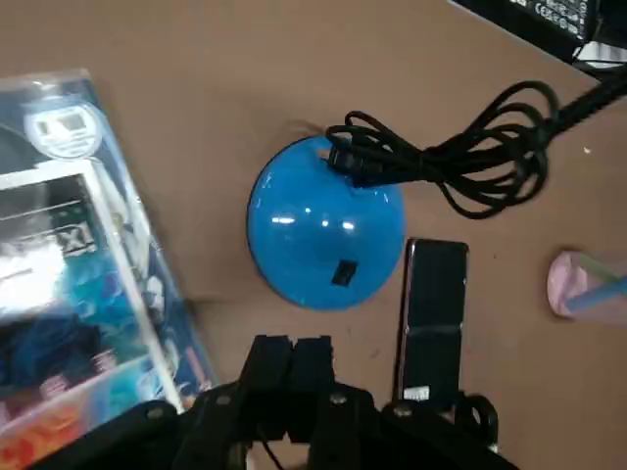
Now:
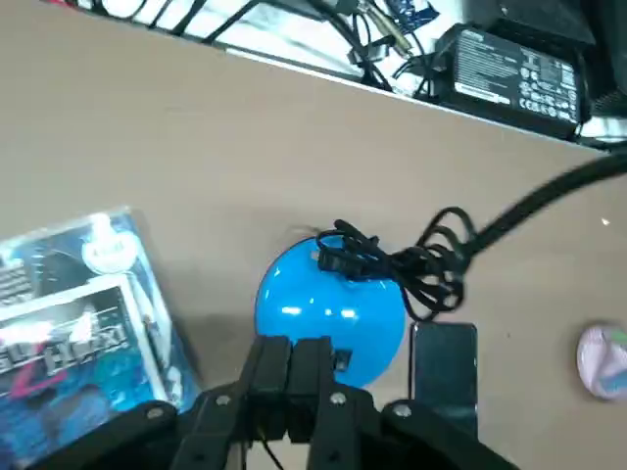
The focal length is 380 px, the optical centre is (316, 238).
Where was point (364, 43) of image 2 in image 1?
out of view
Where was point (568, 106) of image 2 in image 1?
[578, 19]
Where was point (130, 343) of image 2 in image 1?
[99, 246]
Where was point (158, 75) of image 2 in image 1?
out of view
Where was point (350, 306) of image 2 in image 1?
[353, 217]
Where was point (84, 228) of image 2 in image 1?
[25, 93]
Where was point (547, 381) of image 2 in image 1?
[521, 301]
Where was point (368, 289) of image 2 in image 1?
[374, 198]
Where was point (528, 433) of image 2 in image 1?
[501, 349]
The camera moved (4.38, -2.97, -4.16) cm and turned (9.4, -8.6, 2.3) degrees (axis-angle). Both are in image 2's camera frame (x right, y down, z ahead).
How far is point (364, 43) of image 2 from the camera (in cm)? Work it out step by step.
Match in image 1: out of view, so can't triangulate
Depth by eye ≈ 40.0 cm
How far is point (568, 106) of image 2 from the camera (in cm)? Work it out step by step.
Match in image 1: (578, 19)
Lens distortion: small
With the camera's turn undone = (578, 19) rotated by (-9.4, 8.6, -2.3) degrees = (636, 64)
Shift in x = 636 - 568 = 68 px
Pixels from centre = 636 - 316 = 320 px
Depth = (focal length × move right - pixels from centre × move ahead) / shift = (380 × 4.38 - 320 × (-4.16)) / 68 = (1664.4 - (-1331.2)) / 68 = 2995.6 / 68 = 44.1 cm
